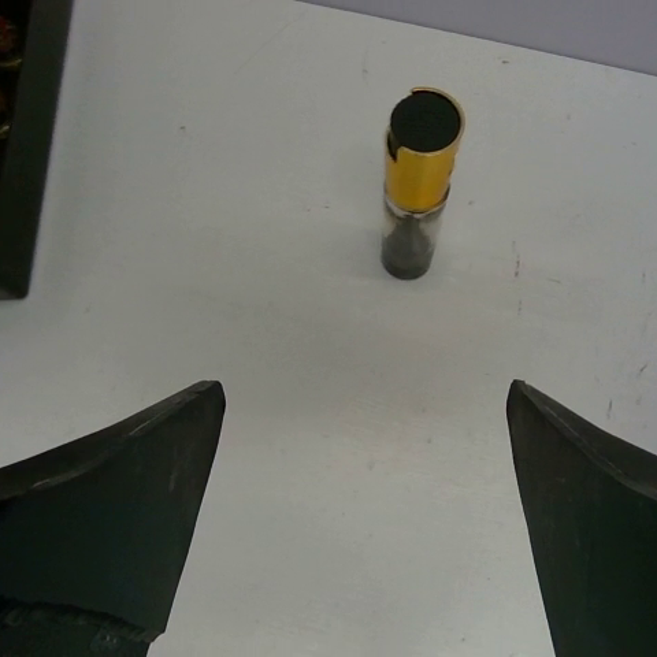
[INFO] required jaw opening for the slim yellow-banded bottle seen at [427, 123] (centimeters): 4
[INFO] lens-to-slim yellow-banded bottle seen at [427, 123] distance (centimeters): 28
